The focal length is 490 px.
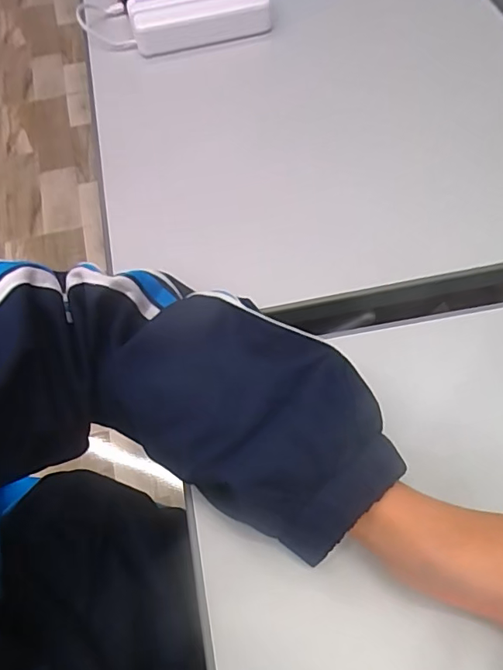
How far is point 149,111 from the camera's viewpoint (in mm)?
665

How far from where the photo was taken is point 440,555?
0.209m

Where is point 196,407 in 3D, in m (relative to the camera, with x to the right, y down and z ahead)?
(-0.030, 0.045, 0.268)

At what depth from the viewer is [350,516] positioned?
234mm

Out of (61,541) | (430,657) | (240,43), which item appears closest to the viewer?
(430,657)

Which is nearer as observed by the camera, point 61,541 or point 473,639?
point 473,639

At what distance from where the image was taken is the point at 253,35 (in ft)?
1.897

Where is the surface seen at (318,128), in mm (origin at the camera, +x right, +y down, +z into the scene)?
(88, -255, 703)

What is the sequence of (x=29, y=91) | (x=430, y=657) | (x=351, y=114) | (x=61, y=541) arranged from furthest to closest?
(x=29, y=91)
(x=351, y=114)
(x=61, y=541)
(x=430, y=657)

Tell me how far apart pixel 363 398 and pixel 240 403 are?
0.066 m

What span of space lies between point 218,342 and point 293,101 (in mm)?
476

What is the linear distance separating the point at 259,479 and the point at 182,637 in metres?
0.181

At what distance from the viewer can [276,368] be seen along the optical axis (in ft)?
0.890

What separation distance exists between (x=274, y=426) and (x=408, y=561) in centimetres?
9.2

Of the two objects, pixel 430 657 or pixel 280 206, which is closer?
pixel 430 657

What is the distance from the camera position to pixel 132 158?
0.740 meters

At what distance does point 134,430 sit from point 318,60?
1.658 ft

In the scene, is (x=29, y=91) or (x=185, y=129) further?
(x=29, y=91)

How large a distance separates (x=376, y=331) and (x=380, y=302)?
3.9 centimetres

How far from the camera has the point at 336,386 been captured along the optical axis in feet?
0.851

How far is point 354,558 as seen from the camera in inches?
10.50

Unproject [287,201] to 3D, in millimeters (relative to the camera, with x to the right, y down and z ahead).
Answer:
(54, -185, 788)

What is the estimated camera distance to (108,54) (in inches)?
23.20
